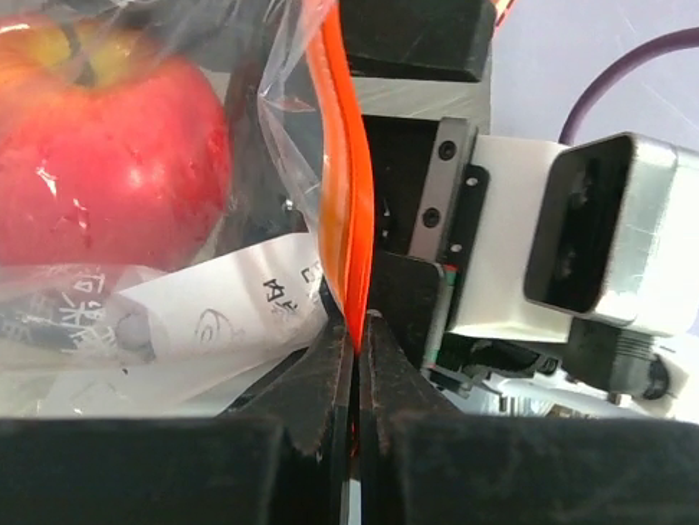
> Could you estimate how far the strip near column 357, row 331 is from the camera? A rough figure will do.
13 centimetres
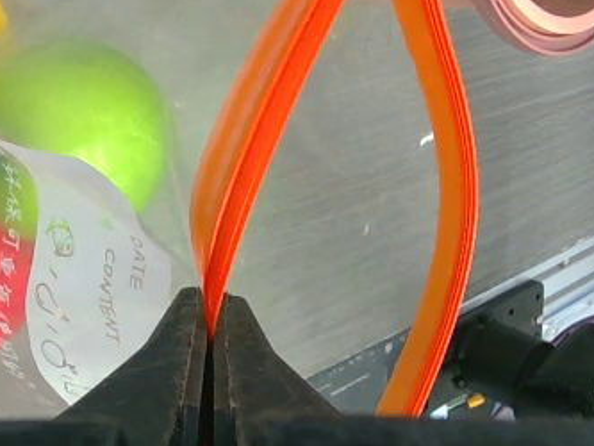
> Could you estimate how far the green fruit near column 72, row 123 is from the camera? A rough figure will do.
27 centimetres
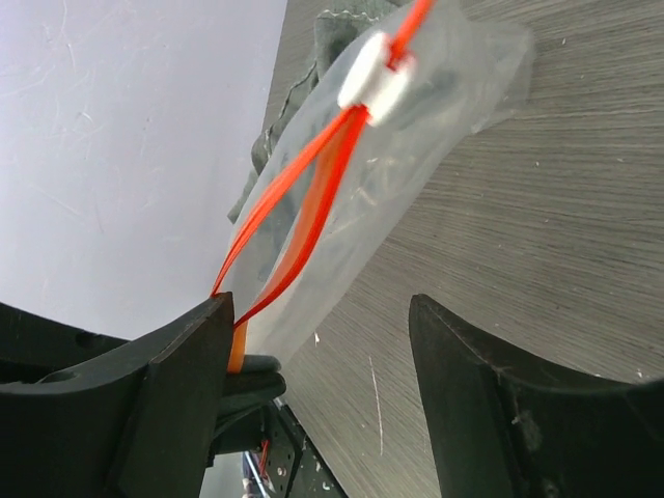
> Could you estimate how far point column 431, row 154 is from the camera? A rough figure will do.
30 centimetres
